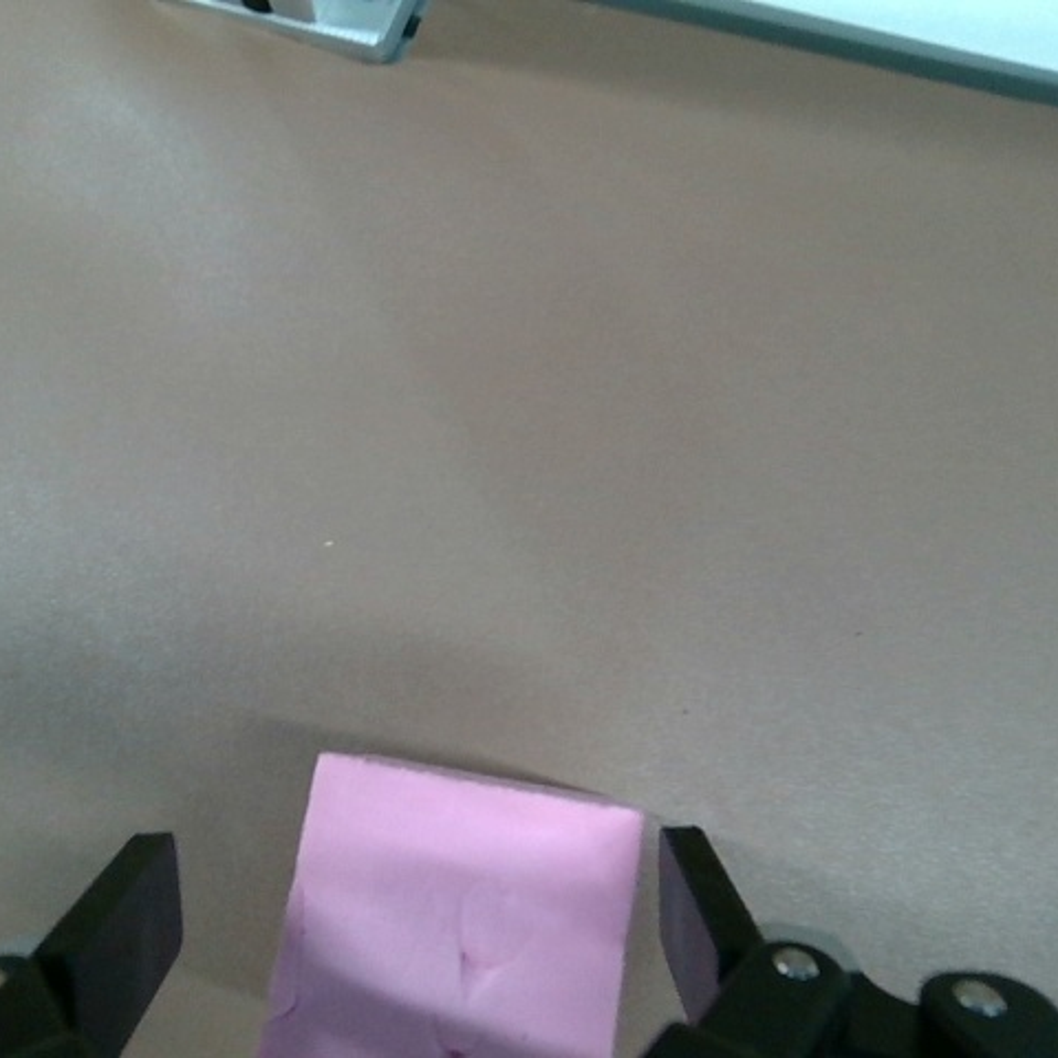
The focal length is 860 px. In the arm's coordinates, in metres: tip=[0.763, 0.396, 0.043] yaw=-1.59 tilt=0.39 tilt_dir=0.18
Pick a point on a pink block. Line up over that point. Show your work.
Pink block: at (459, 909)
Spot straight below the gripper: (420, 843)
Error right in the image ~ 0.009 m
Error up in the image ~ -0.010 m
Image right, in the arm's axes = (cos(yaw), sin(yaw)) = (cos(-1.59), sin(-1.59)) = (-0.019, -1.000)
Image up, in the arm's axes = (-sin(yaw), cos(yaw)) = (1.000, -0.019)
Move = error right * image right + error up * image up = 0.009 * (-0.019, -1.000) + (-0.010) * (1.000, -0.019) = (-0.010, -0.009) m
Target = tip + move = (0.763, 0.396) + (-0.010, -0.009) = (0.753, 0.387) m
Distance to move = sqrt((-0.010)**2 + (-0.009)**2) = 0.013 m
Already lined up (within 0.02 m)? 0.013 < 0.02, so yes
